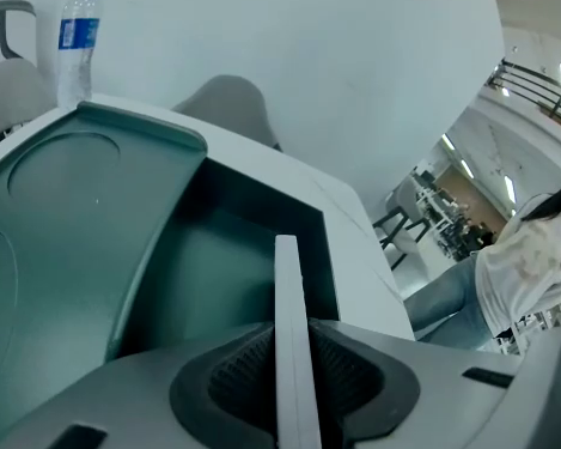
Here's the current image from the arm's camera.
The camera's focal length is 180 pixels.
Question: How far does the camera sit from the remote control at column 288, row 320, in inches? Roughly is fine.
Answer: 4 inches

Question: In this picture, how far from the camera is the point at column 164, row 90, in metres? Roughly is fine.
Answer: 0.70 metres

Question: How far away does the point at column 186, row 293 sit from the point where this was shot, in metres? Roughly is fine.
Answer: 0.14 metres

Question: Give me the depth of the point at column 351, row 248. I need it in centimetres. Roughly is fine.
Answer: 28 centimetres

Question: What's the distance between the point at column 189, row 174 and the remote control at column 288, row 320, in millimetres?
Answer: 123 millimetres

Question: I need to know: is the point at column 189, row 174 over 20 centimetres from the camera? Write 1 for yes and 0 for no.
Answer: 0

